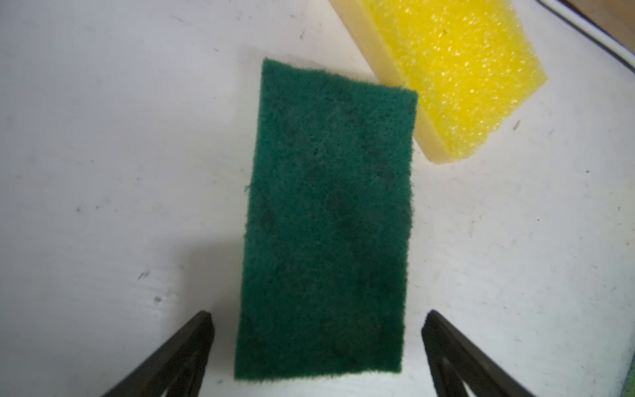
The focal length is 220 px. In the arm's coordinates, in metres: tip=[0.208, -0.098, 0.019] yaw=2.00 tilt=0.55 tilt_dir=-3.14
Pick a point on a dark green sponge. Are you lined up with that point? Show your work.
Dark green sponge: at (329, 218)
Going straight down, the gripper lands at: (314, 322)
Offset right in the picture ≈ 0.004 m
Offset up in the picture ≈ 0.041 m
Picture right, in the arm's axes = (cos(yaw), sin(yaw)) = (cos(2.00), sin(2.00)) = (-0.416, 0.909)
Picture up, in the arm's axes = (-sin(yaw), cos(yaw)) = (-0.909, -0.416)
Move = offset right × picture right + offset up × picture up = 0.004 × (-0.416, 0.909) + 0.041 × (-0.909, -0.416) = (-0.039, -0.013) m
Goal = tip + move = (0.208, -0.098) + (-0.039, -0.013) = (0.169, -0.111) m
Distance to move = √((-0.039)² + (-0.013)²) = 0.041 m
Lined up (within 0.02 m)? 0.041 ≥ 0.02, so no
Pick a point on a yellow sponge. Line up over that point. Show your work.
Yellow sponge: at (448, 48)
Going straight down, the gripper lands at: (314, 322)
Offset right in the picture ≈ 0.062 m
Offset up in the picture ≈ 0.114 m
Picture right, in the arm's axes = (cos(yaw), sin(yaw)) = (cos(2.00), sin(2.00)) = (-0.416, 0.909)
Picture up, in the arm's axes = (-sin(yaw), cos(yaw)) = (-0.909, -0.416)
Move = offset right × picture right + offset up × picture up = 0.062 × (-0.416, 0.909) + 0.114 × (-0.909, -0.416) = (-0.129, 0.009) m
Goal = tip + move = (0.208, -0.098) + (-0.129, 0.009) = (0.079, -0.089) m
Distance to move = √((-0.129)² + 0.009²) = 0.129 m
Lined up already (within 0.02 m)? 0.129 ≥ 0.02, so no
